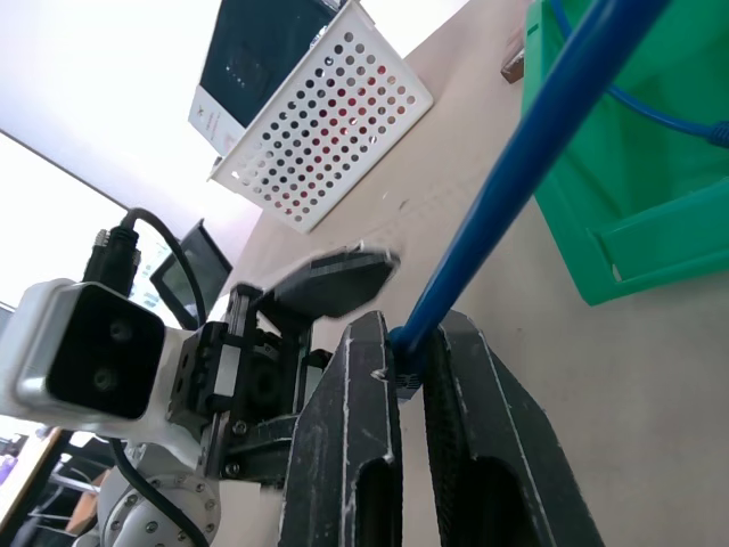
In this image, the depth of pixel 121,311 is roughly 16.1 cm.
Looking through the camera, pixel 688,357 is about 15.8 cm away.
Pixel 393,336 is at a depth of 8.6 cm.
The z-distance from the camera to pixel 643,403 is 16.1 cm.
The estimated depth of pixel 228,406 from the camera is 16.5 cm.
